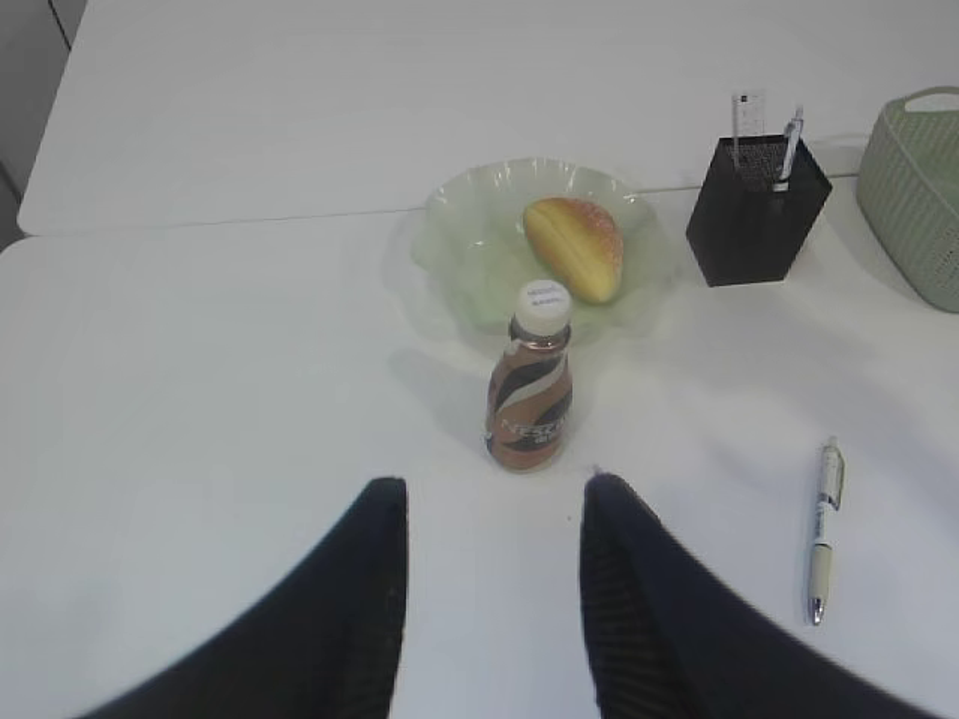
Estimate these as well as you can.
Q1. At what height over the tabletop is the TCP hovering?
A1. 14 inches.

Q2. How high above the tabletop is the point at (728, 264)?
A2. 1 inch.

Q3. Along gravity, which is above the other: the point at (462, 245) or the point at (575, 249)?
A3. The point at (575, 249).

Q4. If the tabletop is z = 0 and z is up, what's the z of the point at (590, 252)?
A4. 2 inches.

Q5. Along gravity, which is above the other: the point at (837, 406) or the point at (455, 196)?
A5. The point at (455, 196).

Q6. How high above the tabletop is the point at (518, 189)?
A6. 1 inch.

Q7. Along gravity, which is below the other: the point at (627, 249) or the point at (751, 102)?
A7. The point at (627, 249).

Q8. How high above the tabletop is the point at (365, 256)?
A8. 0 inches.

